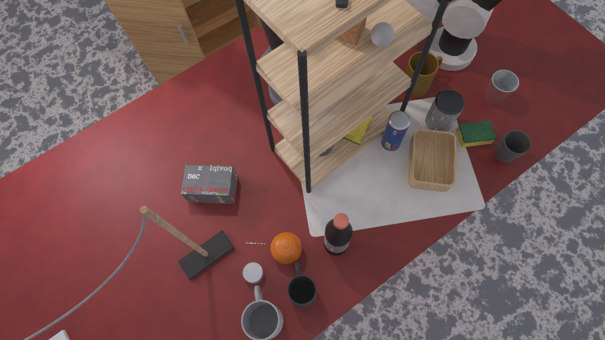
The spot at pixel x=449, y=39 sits 1136 millimetres from the camera.
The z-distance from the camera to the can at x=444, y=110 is 1032 millimetres.
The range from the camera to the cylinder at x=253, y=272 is 982 millimetres.
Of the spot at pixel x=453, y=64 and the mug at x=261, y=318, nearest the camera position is the mug at x=261, y=318.
